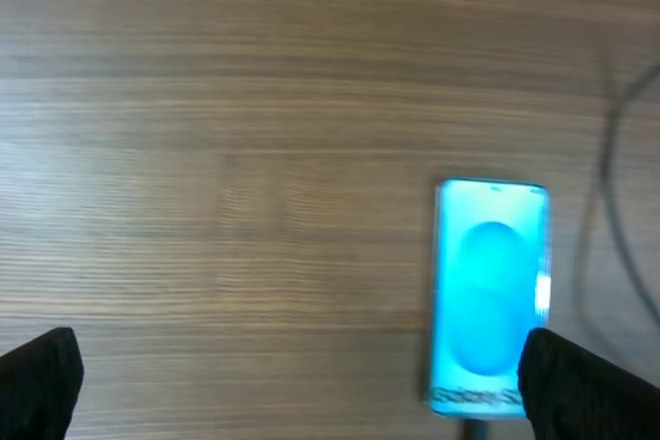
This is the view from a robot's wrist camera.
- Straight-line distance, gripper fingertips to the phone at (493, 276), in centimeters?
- 22 centimetres
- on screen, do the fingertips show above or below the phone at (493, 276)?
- below
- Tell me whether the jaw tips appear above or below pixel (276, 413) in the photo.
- above
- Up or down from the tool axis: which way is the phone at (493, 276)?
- down
